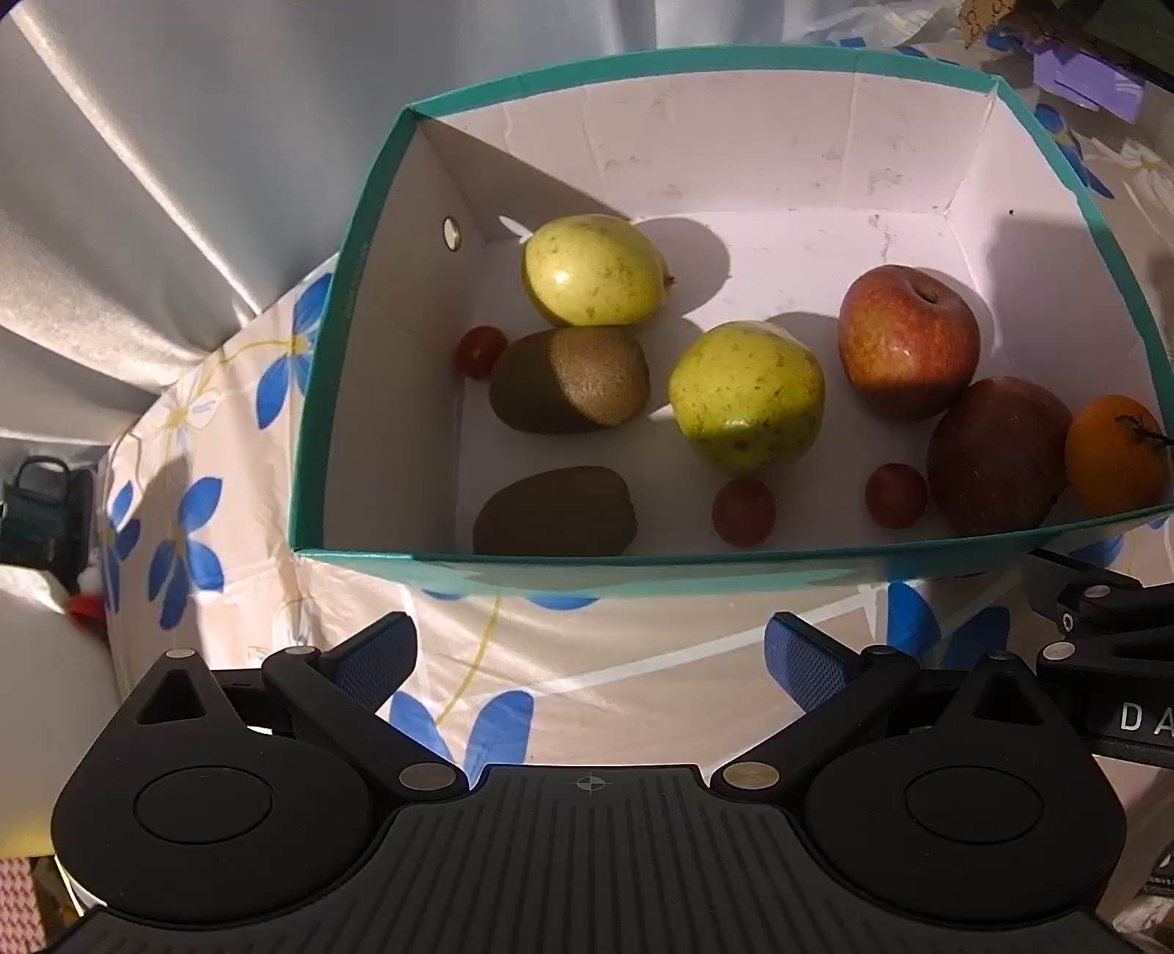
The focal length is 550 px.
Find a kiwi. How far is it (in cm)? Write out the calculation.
Pixel: (564, 379)
Endpoints: (489, 384), (648, 376)
Apparent size = √((648 − 489)² + (384 − 376)²) = 159 px
Real size ≈ 6.8 cm
Distance = focal length × real size ÷ apparent size = 550 × 6.8 ÷ 159 = 23.5 cm
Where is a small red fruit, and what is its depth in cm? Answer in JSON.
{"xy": [743, 505], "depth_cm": 20.8}
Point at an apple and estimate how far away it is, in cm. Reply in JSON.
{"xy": [907, 329], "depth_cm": 17.6}
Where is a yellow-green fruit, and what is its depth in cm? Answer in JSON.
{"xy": [748, 389], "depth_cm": 17.9}
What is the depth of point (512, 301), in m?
0.280
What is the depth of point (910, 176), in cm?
22.3
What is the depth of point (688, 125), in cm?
21.5
